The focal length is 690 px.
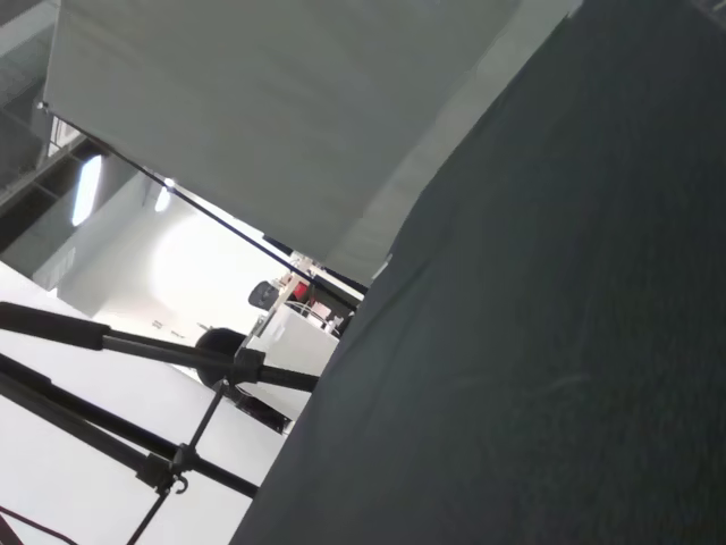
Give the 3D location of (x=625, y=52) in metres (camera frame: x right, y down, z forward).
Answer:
(0.147, -0.126, 0.397)

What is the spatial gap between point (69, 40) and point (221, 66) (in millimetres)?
453

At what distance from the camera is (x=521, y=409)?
23.5 cm

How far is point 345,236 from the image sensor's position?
2346 mm

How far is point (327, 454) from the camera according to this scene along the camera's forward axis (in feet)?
1.549

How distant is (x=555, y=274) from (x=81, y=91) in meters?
2.165

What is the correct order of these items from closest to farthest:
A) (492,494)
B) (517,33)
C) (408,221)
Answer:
(492,494) → (408,221) → (517,33)

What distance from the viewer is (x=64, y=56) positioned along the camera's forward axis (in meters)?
2.056

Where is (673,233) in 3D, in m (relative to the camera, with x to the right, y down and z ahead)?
(0.093, -0.012, 0.213)

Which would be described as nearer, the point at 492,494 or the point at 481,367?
the point at 492,494

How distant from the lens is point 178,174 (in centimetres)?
229.8

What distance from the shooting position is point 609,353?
0.203 m

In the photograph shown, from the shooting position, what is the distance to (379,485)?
0.324m

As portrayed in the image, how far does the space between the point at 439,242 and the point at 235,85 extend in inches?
62.35

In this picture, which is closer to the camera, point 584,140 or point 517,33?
point 584,140

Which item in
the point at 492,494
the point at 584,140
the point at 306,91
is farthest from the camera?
the point at 306,91

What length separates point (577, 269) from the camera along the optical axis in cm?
26.4

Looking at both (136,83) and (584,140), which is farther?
(136,83)

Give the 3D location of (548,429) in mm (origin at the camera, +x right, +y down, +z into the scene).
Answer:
(55, 47, 209)

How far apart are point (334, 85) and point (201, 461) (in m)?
1.265

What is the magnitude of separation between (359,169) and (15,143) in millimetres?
5275

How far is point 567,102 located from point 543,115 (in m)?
0.047

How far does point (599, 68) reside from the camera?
0.432 meters
